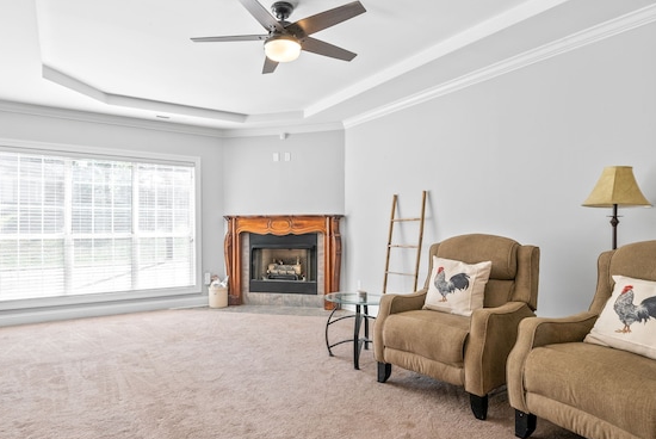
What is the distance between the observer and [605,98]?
132 inches

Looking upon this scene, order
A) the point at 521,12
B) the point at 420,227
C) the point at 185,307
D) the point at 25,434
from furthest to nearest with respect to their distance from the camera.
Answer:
1. the point at 185,307
2. the point at 420,227
3. the point at 521,12
4. the point at 25,434

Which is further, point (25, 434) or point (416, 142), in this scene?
point (416, 142)

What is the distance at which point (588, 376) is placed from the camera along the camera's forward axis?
80.8 inches

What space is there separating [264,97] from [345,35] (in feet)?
6.25

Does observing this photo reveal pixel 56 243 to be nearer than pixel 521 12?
No

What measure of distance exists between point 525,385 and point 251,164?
498 centimetres

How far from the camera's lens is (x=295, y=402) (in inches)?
110

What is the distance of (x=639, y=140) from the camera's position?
3159 mm

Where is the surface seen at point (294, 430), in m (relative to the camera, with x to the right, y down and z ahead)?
(-0.19, 1.16, 2.42)

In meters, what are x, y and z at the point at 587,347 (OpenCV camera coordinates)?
(1.31, 0.65, 2.30)

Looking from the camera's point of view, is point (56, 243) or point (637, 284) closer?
point (637, 284)

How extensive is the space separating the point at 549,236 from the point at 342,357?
1953mm

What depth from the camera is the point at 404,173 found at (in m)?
5.09

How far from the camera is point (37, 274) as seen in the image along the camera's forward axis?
510 centimetres

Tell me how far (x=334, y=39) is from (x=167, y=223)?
143 inches

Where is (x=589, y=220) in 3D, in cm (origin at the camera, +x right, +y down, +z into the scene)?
(195, 1, 341)

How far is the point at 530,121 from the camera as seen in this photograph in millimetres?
3839

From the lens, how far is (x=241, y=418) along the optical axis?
2.56 meters

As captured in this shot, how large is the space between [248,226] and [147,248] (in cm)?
141

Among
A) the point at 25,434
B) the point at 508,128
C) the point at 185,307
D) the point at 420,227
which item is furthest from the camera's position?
the point at 185,307

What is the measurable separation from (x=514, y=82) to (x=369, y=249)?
2569 millimetres

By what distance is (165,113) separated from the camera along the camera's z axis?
5.53m
